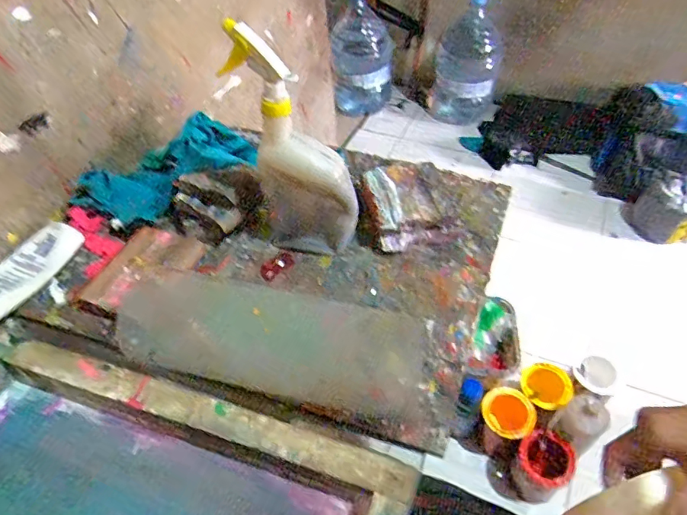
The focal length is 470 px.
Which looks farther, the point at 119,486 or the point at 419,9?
the point at 419,9

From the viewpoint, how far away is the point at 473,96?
1.67 m

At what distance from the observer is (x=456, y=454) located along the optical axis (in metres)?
1.05

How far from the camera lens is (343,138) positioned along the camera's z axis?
5.753ft

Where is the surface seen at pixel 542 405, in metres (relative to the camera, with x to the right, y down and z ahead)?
(0.420, 0.312, 0.969)

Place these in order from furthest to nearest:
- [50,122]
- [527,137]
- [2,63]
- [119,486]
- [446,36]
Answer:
1. [527,137]
2. [446,36]
3. [50,122]
4. [2,63]
5. [119,486]

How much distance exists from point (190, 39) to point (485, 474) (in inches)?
40.57

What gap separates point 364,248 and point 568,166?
1.26 m

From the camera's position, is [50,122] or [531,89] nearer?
[50,122]

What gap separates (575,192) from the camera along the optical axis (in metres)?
1.51

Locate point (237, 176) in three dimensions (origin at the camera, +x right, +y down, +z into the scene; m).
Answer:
(-0.136, -0.105, 0.627)

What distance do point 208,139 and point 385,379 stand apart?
41.9cm

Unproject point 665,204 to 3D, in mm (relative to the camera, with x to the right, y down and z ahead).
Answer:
(925, -152, 1294)

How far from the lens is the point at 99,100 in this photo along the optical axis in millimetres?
679

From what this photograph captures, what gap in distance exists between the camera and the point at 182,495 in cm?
44.8

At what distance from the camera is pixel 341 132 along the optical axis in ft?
5.76

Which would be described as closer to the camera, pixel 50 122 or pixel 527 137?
pixel 50 122

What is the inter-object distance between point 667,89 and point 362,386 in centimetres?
153.9

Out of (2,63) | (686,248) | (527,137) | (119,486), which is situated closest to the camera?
(119,486)

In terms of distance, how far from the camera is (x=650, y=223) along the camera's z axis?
133.2 cm

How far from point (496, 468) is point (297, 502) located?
0.74 meters

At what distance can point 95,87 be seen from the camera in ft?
2.19

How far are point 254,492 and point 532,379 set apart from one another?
789mm
